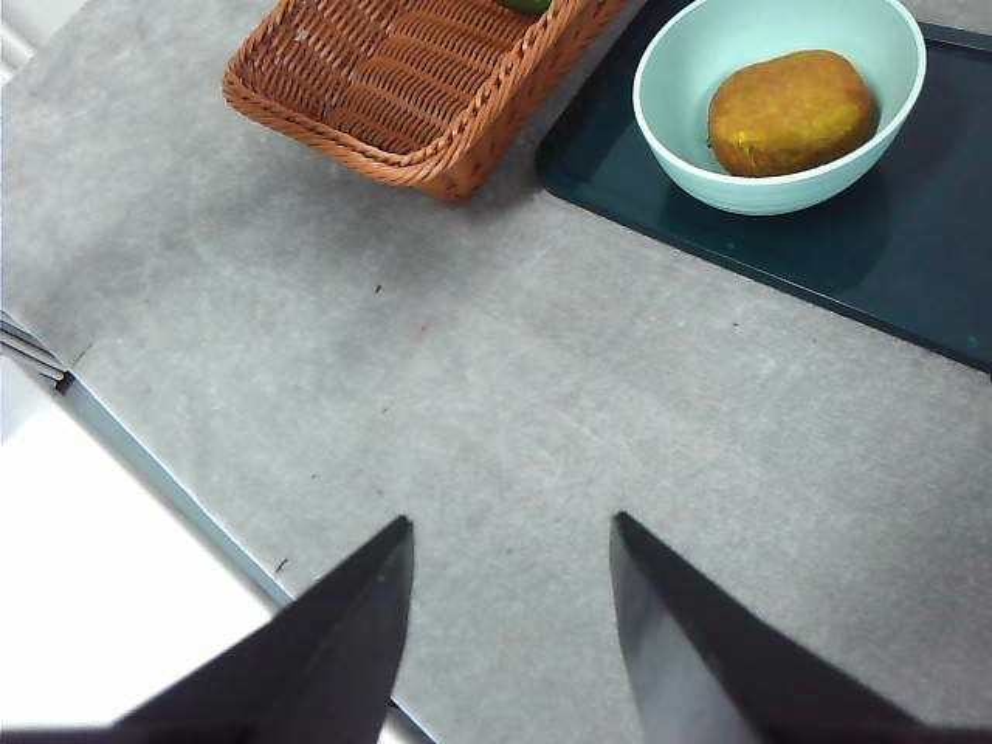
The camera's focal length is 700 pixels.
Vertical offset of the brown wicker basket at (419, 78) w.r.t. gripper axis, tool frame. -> Up 8.4 centimetres.
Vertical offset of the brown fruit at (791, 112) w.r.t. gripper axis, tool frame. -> Up 6.6 centimetres.
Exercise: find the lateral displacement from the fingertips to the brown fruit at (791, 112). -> Right 12.3 centimetres.
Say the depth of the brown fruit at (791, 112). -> 30.7 centimetres.
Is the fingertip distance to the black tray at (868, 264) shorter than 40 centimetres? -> Yes.
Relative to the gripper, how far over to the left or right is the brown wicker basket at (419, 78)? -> Left 5.8 centimetres.
